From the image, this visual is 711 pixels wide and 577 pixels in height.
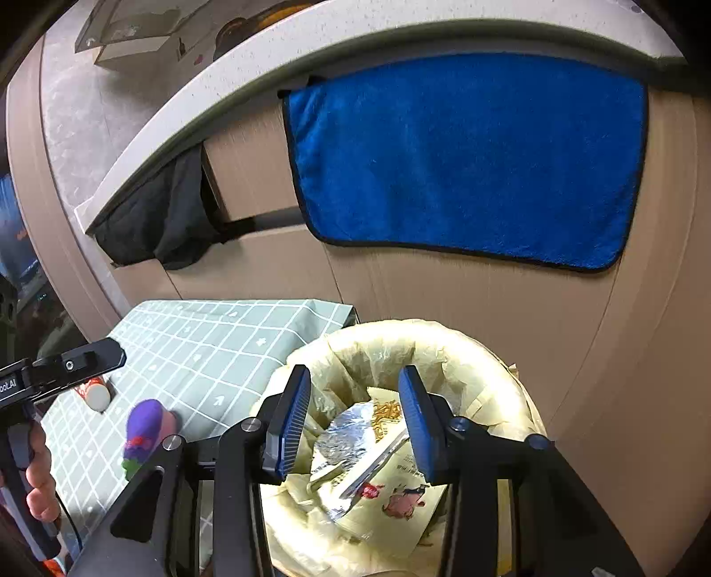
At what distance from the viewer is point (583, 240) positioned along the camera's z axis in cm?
19.7

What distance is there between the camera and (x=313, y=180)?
264 mm

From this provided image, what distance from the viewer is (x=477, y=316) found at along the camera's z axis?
1.014 ft

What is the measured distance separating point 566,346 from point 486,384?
0.195 metres

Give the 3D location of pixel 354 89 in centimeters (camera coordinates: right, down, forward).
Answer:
(0.1, -19.4, 19.5)

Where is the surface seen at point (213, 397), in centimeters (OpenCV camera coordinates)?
(-16.3, 11.2, 27.4)

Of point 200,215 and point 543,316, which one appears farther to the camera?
point 200,215

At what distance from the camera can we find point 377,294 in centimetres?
34.6

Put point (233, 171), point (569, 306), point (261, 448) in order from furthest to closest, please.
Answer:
1. point (233, 171)
2. point (569, 306)
3. point (261, 448)

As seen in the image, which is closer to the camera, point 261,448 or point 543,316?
point 261,448

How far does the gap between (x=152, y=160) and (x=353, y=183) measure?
0.357 m

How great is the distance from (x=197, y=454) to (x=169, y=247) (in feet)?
1.545

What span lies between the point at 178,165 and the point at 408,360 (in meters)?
0.412

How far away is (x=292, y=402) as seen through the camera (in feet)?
0.291

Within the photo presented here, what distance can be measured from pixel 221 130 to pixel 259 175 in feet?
0.285

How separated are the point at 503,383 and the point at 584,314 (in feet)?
0.587

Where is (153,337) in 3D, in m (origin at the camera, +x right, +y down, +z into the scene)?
(-0.388, 0.072, 0.424)

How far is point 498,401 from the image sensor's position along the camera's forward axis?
0.180m

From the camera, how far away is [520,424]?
0.506ft

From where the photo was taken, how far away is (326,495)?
0.520 ft

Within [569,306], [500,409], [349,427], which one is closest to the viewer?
[500,409]

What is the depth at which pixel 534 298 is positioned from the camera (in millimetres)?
264

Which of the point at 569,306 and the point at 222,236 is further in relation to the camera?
the point at 222,236
